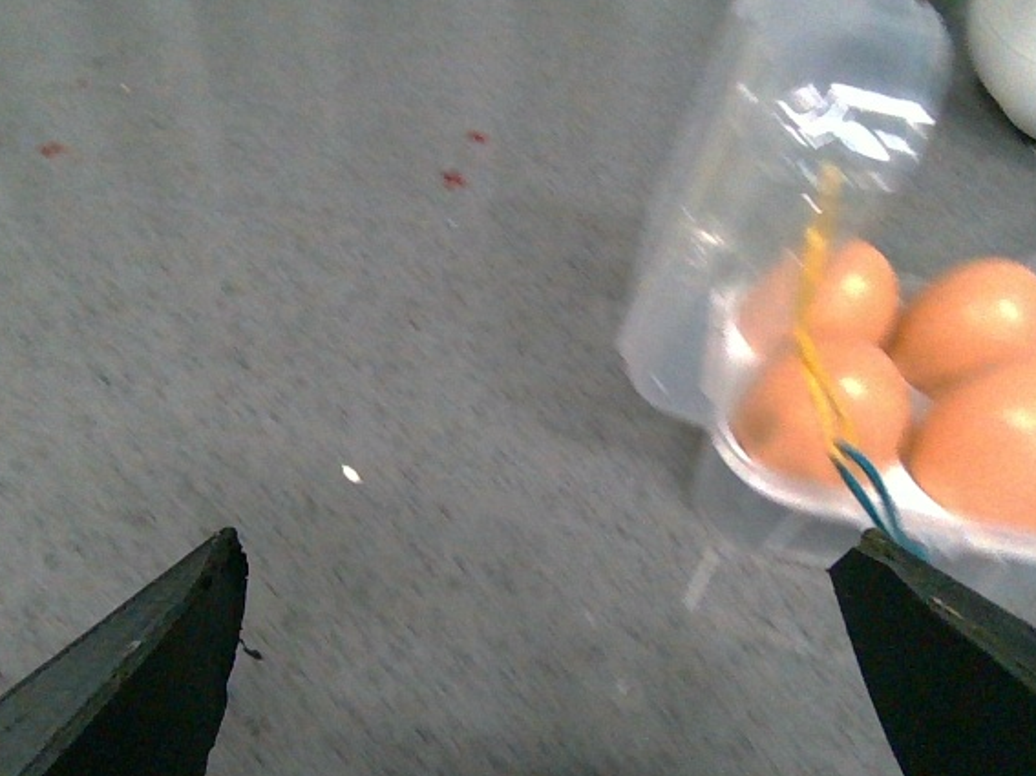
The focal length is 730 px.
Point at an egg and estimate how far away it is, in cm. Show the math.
Pixel: (982, 457)
Opposite edges: (982, 375), (982, 519)
Span in pixels = 519 − 375 = 144 px
Real span ≈ 3.6 cm
Depth = focal length × real span ÷ span in pixels = 730 × 3.6 ÷ 144 = 18.2 cm
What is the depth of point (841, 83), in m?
0.123
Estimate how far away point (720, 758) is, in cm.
17.2
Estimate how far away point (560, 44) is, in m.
0.489
